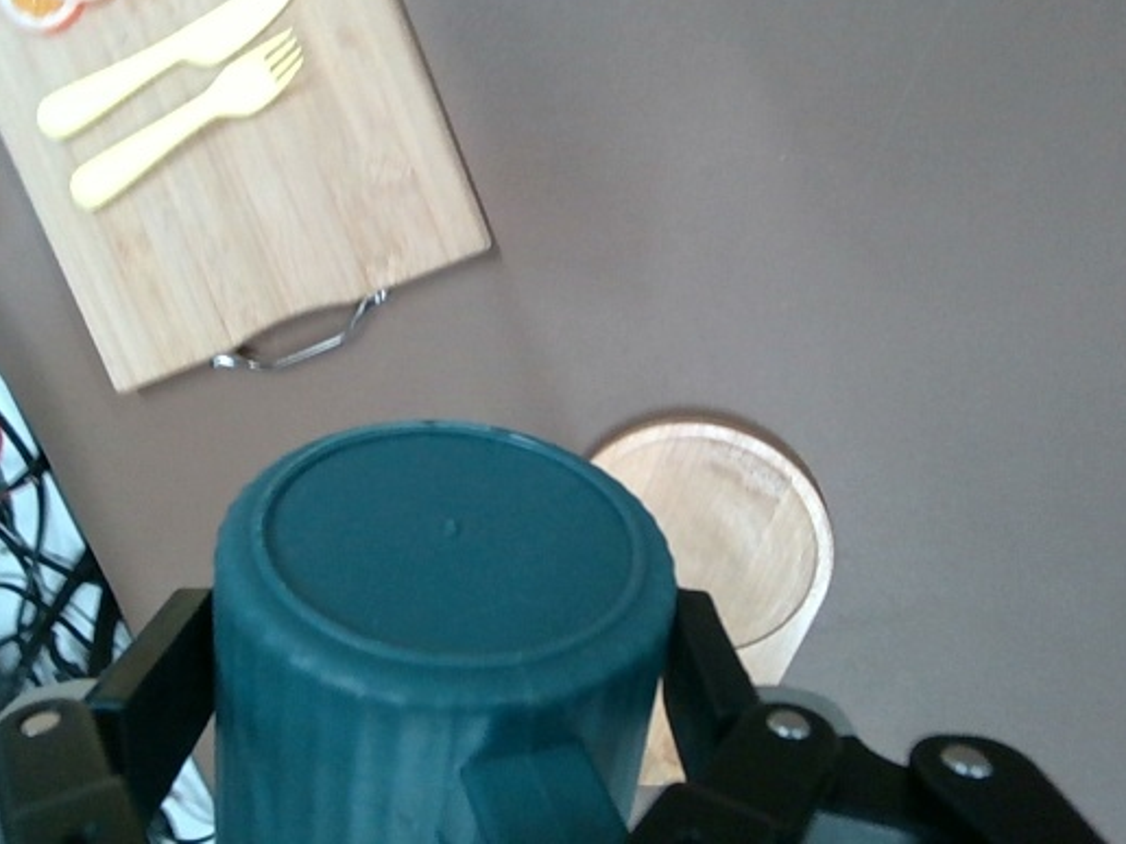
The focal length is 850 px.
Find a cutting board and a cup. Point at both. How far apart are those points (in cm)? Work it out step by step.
Cutting board: at (319, 201), depth: about 43.5 cm
Cup: at (446, 594), depth: about 12.2 cm
Difference in the image plane: about 13.3 cm
Depth difference = 43.5 - 12.2 = 31.3 cm
Distance = sqrt(difference in the image plane^2 + depth difference^2) = sqrt(13.3^2 + 31.3^2) = 34.0 cm
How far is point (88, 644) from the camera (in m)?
0.550
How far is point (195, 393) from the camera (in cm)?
49.7
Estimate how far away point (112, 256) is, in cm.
47.0
